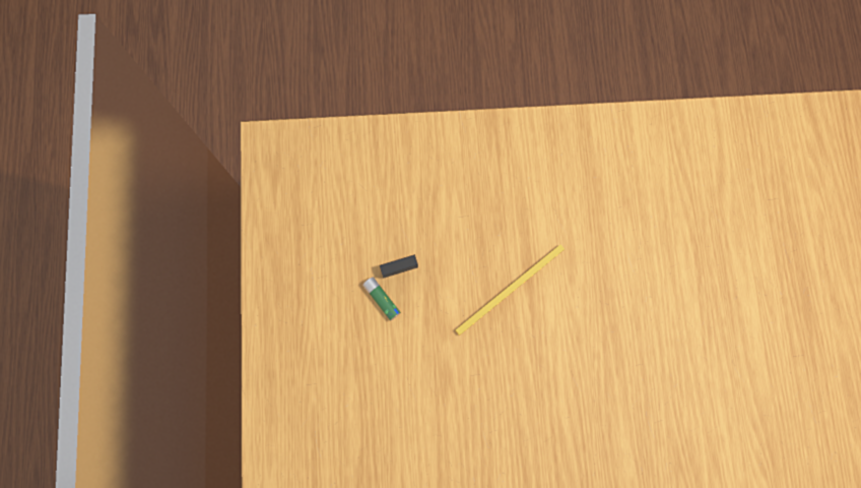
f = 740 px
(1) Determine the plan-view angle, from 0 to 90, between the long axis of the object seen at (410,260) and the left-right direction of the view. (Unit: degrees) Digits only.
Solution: 17
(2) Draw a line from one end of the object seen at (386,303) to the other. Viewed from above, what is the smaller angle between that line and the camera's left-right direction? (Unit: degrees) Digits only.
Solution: 52
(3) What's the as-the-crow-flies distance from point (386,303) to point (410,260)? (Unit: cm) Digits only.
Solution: 7.5
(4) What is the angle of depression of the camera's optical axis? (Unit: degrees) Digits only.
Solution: 78
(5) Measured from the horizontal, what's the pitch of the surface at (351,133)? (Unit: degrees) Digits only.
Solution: 0
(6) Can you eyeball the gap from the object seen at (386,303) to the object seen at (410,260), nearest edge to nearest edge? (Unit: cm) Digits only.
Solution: 1.1
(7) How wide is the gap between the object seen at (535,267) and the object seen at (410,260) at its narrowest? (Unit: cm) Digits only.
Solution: 11.2
